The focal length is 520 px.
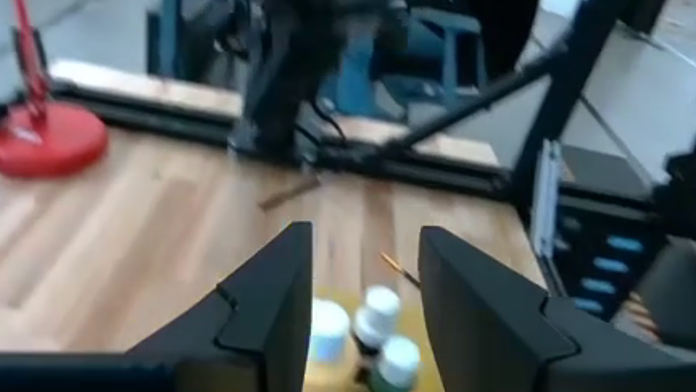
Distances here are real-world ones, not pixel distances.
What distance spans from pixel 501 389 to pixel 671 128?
4.15 meters

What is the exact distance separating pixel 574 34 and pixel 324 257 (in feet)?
1.31

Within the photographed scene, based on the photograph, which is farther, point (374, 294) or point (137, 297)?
point (137, 297)

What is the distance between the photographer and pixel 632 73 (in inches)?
174.78

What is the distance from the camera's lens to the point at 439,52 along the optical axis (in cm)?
198.4

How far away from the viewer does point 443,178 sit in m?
0.77

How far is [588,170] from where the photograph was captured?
2951 mm

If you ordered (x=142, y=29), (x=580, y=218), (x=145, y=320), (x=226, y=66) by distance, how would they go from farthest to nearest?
(x=142, y=29)
(x=226, y=66)
(x=580, y=218)
(x=145, y=320)

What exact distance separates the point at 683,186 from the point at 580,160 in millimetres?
2424

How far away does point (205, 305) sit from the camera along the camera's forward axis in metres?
0.07

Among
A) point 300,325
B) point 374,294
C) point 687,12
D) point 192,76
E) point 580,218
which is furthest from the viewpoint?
point 687,12

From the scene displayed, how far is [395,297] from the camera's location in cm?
42.7

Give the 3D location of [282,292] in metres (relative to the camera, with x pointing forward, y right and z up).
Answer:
(0.075, -0.009, -0.014)

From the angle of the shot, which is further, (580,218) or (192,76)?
(192,76)

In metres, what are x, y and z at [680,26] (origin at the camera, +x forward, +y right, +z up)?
(5.465, 3.452, 1.763)

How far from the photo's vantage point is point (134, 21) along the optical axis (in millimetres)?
3329

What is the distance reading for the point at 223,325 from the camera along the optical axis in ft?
0.21

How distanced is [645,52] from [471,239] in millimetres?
5324

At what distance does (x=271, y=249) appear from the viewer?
0.09 meters

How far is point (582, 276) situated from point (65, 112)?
0.79 metres

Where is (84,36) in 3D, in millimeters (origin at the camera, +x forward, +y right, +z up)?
(2980, -1581, 954)

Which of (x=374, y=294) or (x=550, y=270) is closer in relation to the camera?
(x=374, y=294)

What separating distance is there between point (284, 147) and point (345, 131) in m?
0.14
